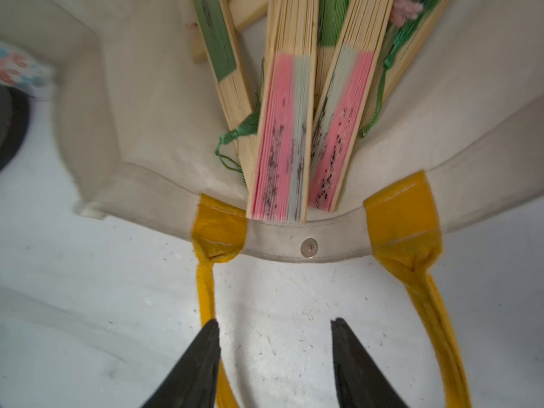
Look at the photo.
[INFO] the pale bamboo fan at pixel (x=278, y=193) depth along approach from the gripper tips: 7.7 cm
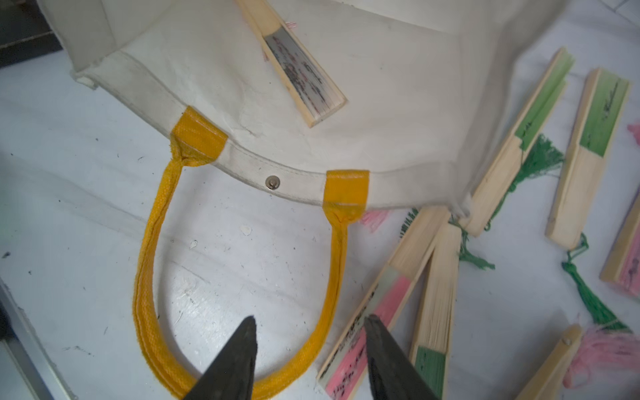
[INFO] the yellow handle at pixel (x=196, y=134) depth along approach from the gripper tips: 12.1 cm
